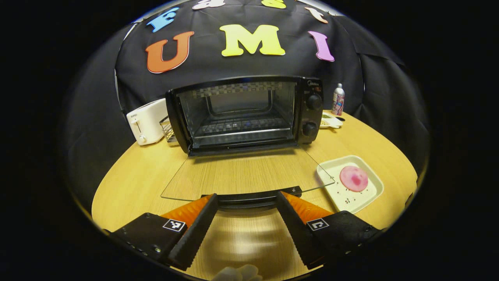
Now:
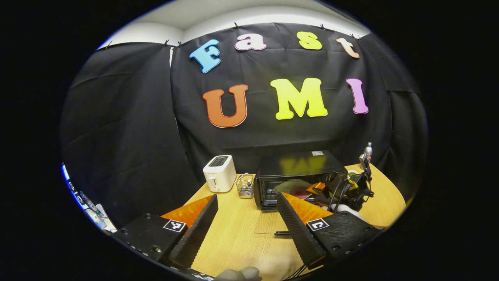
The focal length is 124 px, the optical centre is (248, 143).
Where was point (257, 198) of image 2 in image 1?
[179, 136]
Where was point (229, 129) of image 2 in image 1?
[167, 74]
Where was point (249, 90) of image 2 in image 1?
[194, 35]
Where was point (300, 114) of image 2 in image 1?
[251, 51]
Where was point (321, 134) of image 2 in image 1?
[277, 74]
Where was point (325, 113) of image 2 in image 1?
[282, 52]
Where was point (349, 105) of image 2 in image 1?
[310, 50]
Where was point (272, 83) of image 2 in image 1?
[221, 28]
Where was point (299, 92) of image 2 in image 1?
[252, 33]
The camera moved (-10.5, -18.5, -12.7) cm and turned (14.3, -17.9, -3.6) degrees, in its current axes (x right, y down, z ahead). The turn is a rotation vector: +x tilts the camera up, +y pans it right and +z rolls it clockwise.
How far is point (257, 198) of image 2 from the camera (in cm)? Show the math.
Same point in image 1: (179, 136)
Lens distortion: too large to triangulate
Depth by eye ≈ 41.1 cm
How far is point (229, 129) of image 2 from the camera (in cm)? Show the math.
Same point in image 1: (167, 74)
Lens distortion: too large to triangulate
Depth by eye ≈ 75.0 cm
